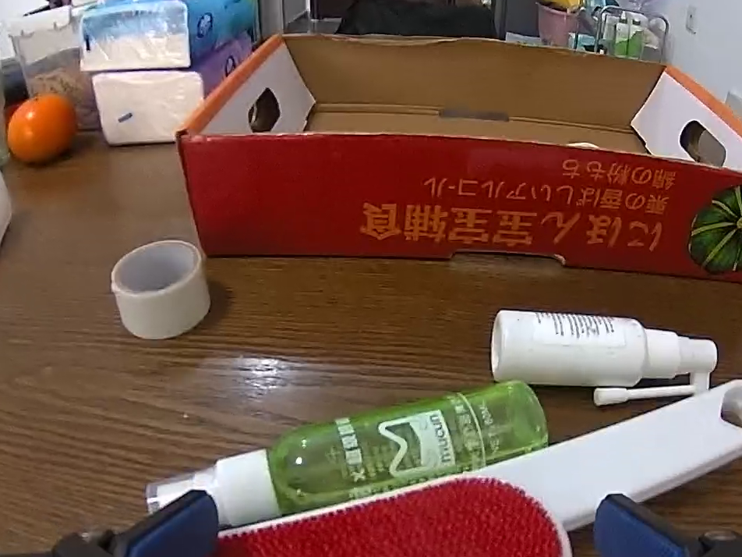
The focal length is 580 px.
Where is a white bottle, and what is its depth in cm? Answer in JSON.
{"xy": [543, 349], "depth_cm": 21.3}
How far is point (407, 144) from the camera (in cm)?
24.6
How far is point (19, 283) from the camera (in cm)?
27.7
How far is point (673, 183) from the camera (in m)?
0.253
